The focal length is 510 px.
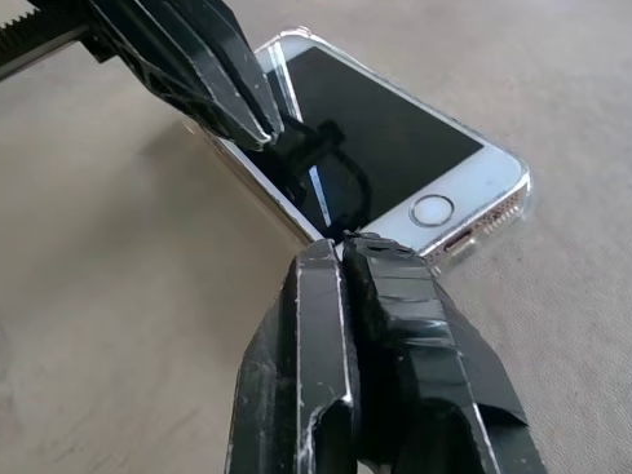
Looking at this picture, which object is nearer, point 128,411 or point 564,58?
point 128,411

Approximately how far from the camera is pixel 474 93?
0.571 feet

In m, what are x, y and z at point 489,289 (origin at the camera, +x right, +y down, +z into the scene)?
(0.045, 0.014, 0.136)

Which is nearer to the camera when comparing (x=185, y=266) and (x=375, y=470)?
(x=375, y=470)

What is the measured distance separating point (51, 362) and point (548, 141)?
167 mm

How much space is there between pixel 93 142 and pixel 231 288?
0.101 metres

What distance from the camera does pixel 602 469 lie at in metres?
0.109

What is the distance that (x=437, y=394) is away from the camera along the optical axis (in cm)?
6.0

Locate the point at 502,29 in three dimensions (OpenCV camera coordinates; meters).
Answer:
(0.069, -0.077, 0.188)

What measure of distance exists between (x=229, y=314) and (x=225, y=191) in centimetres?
4.7

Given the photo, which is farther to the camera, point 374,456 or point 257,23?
point 257,23

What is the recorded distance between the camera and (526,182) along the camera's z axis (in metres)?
0.145

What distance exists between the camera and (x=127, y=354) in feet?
0.491

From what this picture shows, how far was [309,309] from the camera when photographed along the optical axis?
0.071 m

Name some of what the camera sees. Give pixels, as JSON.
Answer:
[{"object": "smartphone", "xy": [387, 151]}]

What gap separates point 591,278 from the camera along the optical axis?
0.432 feet

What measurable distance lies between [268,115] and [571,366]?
3.75 inches

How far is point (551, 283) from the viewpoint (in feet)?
0.438
